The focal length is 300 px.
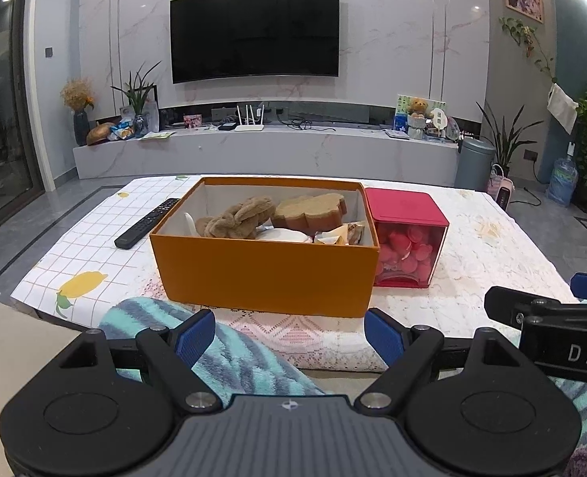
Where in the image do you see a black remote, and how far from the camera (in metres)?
(146,222), 0.620 metres

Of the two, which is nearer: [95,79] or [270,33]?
[270,33]

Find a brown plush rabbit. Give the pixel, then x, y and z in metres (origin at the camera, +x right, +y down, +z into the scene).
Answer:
(241, 218), at (-0.075, -0.029, 0.420)

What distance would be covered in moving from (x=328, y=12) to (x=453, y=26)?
0.960m

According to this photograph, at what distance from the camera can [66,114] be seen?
6.717 ft

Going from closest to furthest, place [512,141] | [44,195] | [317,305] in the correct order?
1. [317,305]
2. [512,141]
3. [44,195]

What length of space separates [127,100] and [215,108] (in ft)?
2.793

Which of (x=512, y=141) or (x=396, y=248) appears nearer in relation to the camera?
(x=396, y=248)

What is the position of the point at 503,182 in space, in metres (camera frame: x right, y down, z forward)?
(1.321, -0.360, 1.511)

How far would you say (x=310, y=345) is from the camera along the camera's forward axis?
37.3 centimetres

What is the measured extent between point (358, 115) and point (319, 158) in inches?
20.21

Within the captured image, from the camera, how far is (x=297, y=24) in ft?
5.442

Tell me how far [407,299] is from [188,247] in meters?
0.331

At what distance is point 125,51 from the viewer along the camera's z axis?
1851mm

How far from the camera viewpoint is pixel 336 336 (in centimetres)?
37.6

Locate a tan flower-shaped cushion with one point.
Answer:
(313, 211)

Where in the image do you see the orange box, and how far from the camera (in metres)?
(263, 271), 0.374 metres

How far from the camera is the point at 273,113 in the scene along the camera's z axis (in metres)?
2.145

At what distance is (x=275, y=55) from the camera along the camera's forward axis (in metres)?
1.807

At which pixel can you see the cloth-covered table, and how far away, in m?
(487, 255), 0.534 m

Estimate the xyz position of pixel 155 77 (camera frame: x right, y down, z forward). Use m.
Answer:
(-1.122, -1.337, 2.001)

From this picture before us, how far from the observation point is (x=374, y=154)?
1964 mm
